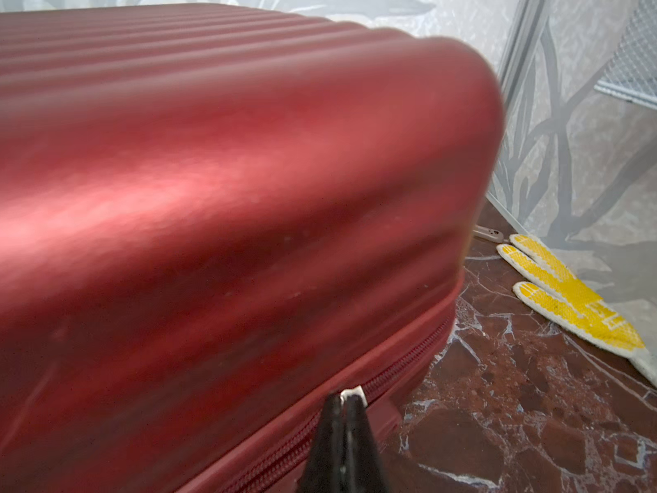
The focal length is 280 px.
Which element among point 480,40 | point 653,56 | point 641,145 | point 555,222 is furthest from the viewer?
point 480,40

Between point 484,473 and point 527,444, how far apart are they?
0.046 m

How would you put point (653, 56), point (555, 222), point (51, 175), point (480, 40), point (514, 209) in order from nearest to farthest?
point (51, 175) < point (653, 56) < point (555, 222) < point (480, 40) < point (514, 209)

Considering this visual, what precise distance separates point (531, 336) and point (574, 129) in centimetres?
30.2

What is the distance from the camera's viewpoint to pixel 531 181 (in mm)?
475

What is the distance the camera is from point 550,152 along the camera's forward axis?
430 millimetres

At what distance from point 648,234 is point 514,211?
0.220 metres

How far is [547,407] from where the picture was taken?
0.239 meters

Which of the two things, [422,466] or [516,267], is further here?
[516,267]

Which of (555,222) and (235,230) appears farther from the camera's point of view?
(555,222)

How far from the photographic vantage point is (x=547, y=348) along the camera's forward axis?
278 millimetres

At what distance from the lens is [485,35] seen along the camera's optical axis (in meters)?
0.459

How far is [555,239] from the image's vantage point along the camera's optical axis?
431mm

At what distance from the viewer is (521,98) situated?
0.479m

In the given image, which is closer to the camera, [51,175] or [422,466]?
[51,175]

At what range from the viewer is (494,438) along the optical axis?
225 millimetres

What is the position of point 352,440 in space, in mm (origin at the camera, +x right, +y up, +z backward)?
(7, -47, -71)

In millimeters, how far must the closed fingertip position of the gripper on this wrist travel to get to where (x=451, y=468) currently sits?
186

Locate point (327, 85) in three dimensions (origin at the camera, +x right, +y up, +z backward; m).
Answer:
(0.000, 0.039, -0.072)

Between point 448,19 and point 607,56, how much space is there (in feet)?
0.744

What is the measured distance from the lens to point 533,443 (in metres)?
0.220

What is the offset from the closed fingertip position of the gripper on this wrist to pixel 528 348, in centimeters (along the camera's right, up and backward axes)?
(20.6, -4.8, -18.5)

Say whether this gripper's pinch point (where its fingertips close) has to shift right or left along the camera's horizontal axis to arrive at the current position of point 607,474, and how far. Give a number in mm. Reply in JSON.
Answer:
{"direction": "right", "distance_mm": 212}

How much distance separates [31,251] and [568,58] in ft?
1.907

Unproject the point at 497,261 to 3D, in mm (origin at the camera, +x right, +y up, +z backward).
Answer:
(234, -19, -371)

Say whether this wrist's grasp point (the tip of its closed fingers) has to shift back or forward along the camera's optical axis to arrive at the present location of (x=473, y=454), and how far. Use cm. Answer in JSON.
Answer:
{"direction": "forward", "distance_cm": 12.3}

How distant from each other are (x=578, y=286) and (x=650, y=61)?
22.8 centimetres
